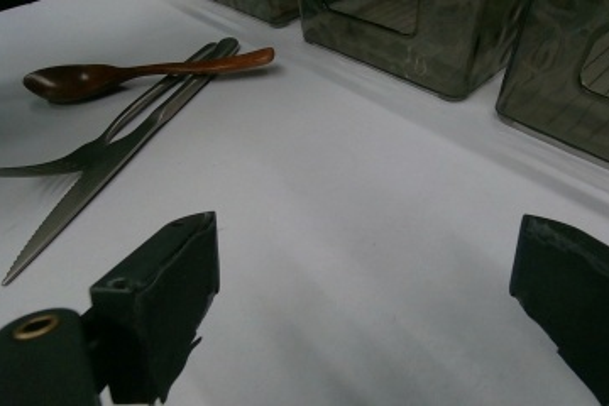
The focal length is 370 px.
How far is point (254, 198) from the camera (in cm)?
18.6
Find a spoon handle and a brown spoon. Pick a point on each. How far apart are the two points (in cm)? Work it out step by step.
Spoon handle: pixel (257, 58), depth ≈ 25.3 cm
Brown spoon: pixel (65, 83), depth ≈ 25.8 cm
Gap in the image plane ≈ 13.8 cm
Depth gap = 25.8 - 25.3 = 0.5 cm
Straight-line distance = √(gap in the image plane² + depth gap²) = √(13.8² + 0.5²) = 13.8 cm
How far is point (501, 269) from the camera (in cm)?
14.7
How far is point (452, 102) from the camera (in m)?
0.223
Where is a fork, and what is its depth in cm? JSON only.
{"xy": [78, 159], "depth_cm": 21.8}
